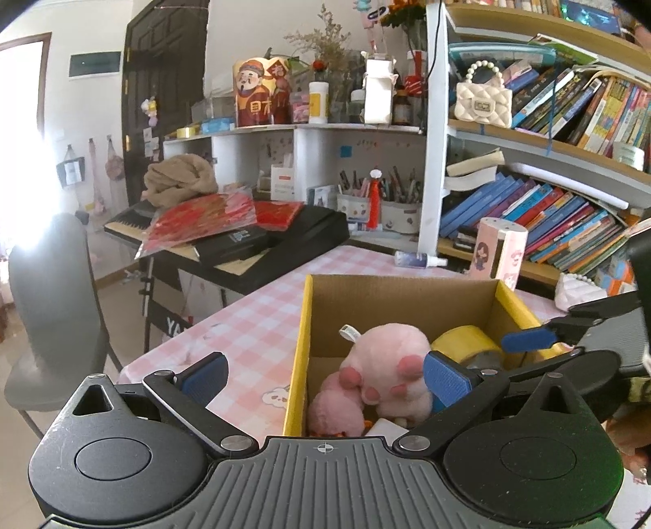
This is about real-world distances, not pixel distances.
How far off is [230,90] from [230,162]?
399 mm

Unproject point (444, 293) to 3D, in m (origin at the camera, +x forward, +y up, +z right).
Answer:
(0.331, -0.014, 0.134)

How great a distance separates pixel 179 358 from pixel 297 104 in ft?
2.433

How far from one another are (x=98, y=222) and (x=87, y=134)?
2.288ft

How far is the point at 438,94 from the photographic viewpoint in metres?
0.500

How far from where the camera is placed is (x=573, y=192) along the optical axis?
0.489m

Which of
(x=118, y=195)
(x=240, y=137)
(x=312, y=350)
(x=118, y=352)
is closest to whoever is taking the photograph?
(x=312, y=350)

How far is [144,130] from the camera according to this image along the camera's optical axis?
62.67 inches

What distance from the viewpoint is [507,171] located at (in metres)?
0.576

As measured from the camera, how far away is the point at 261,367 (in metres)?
0.355

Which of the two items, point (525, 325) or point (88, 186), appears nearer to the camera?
point (525, 325)

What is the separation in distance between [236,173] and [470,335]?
106.8 centimetres

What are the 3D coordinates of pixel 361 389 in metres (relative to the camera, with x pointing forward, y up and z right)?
(0.260, -0.097, 0.030)

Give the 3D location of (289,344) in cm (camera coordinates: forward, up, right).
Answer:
(39.8, -8.4, -5.1)

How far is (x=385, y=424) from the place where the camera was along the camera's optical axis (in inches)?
9.95

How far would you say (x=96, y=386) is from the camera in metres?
0.071

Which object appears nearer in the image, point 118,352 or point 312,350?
point 312,350

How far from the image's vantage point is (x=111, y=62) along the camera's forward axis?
4.595ft

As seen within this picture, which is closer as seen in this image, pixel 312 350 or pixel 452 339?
pixel 452 339

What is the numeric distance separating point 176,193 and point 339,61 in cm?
68.0

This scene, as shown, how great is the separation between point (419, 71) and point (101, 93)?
230.6cm

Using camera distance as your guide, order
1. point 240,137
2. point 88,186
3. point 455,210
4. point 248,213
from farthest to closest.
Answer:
point 88,186 → point 240,137 → point 248,213 → point 455,210

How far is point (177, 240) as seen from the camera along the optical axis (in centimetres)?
69.5
